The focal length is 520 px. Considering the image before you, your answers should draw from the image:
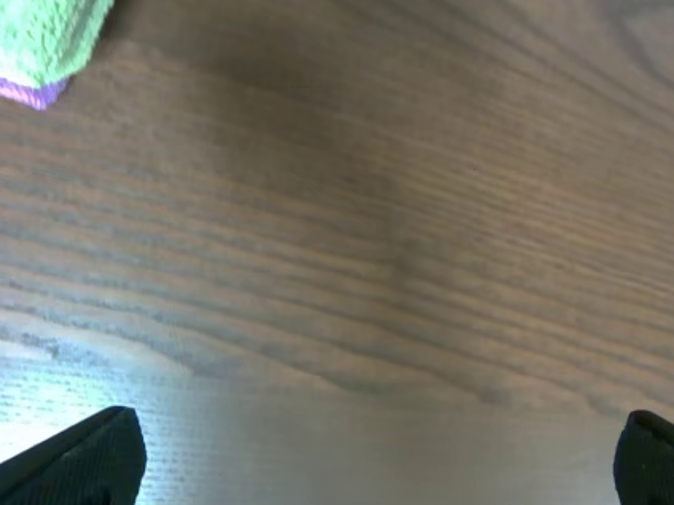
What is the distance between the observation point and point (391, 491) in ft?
0.936

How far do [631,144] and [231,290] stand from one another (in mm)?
262

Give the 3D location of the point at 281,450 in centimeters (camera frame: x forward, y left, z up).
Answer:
(26.8, 2.8, -10.1)

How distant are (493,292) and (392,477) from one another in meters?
0.119

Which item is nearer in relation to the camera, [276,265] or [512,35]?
[276,265]

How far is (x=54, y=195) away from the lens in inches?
9.24

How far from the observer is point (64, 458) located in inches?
2.99

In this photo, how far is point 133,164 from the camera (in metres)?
0.242

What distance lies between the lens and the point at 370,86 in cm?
27.0

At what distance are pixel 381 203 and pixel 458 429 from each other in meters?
0.138

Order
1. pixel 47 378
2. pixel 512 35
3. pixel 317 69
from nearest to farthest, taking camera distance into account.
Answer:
pixel 47 378
pixel 317 69
pixel 512 35

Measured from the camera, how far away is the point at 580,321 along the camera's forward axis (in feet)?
1.029

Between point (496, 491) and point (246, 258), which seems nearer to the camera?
point (246, 258)

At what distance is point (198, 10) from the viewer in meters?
0.246

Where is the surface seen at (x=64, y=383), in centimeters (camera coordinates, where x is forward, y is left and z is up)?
(24.0, 12.2, -5.9)

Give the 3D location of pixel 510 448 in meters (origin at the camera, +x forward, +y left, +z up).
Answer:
(0.305, -0.105, -0.119)

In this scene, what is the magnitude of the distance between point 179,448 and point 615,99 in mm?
320

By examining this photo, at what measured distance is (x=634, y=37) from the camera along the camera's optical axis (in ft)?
1.028

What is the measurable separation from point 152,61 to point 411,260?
160 millimetres

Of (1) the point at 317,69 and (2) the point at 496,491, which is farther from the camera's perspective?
(2) the point at 496,491

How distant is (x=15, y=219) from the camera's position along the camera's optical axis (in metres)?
0.231

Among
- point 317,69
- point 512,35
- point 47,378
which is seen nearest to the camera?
point 47,378

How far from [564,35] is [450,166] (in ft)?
0.365
